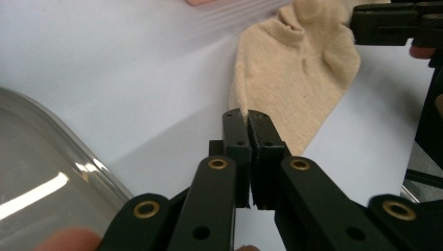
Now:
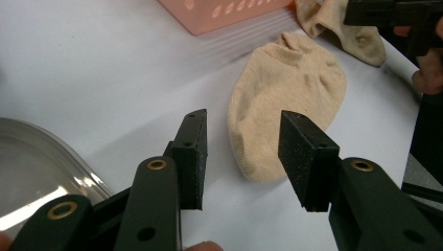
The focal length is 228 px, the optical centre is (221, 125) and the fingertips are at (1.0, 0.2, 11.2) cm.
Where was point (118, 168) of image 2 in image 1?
[114, 145]
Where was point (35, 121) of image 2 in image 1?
[19, 89]
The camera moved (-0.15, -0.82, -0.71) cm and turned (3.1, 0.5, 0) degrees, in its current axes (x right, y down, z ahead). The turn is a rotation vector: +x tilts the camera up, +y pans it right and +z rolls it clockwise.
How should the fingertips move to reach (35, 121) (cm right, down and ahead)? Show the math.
In image 1: (19, 89)
Lens distortion: small
Corrected for the turn = (19, 89) rotated by (-3.1, -0.5, 0) degrees = (17, 101)
Disparity in y = 101 - 121 = -20 px
Pixels from centre = 101 - 125 = -24 px
Depth = (focal length × move down - pixels from centre × move ahead) / disparity = (228 × (-0.82) - (-24) × (-0.71)) / (-20) = (-186.96 - 17.04) / (-20) = -204 / (-20) = 10.2 cm
Right of the camera ≈ -8.5 cm
Down from the camera ≈ -0.2 cm
Offset = (right, down, depth) - fingertips = (-8.5, -0.2, 10.2) - (1.0, 0.2, 11.2) = (-9.5, -0.4, -1.0) cm
Between the fingers? no
